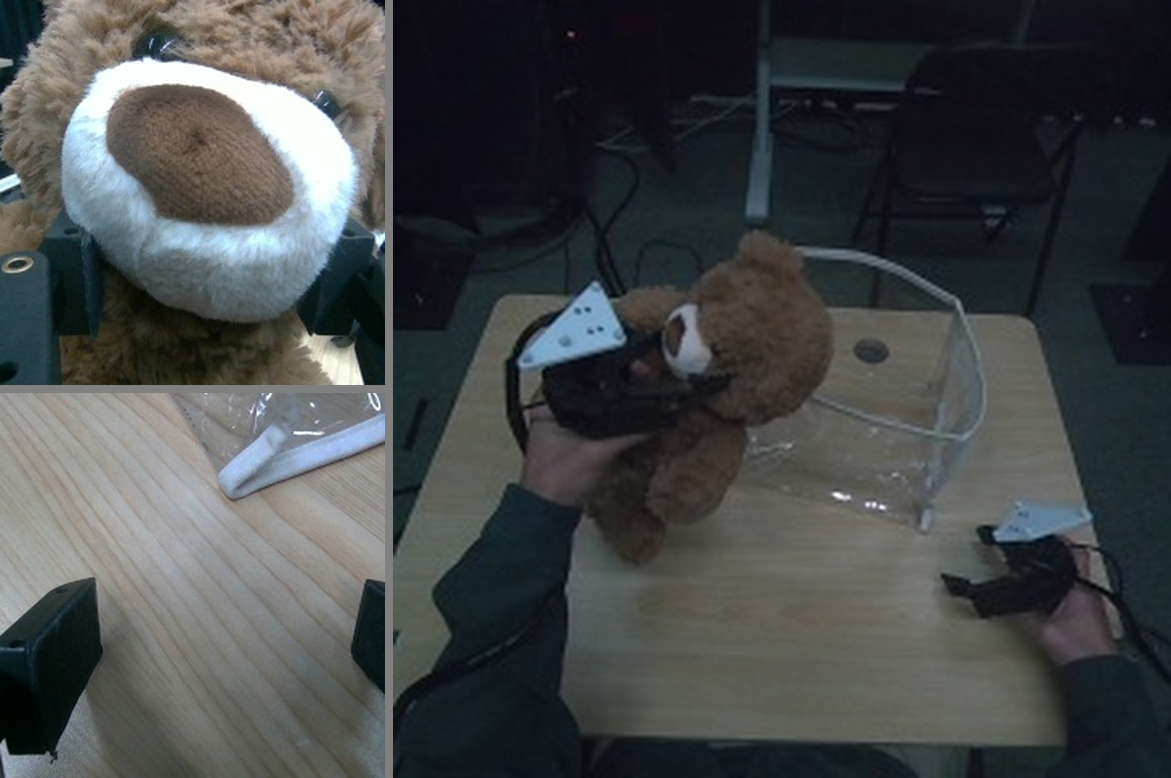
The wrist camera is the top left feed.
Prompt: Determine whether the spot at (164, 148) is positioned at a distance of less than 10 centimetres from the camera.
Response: Yes.

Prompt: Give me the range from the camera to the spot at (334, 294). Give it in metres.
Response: 0.082

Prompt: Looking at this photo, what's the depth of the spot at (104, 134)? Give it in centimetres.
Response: 7.5

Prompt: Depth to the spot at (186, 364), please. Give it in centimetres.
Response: 8.6

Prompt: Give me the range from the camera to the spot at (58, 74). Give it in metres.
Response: 0.091

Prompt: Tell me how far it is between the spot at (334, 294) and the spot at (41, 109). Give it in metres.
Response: 0.088

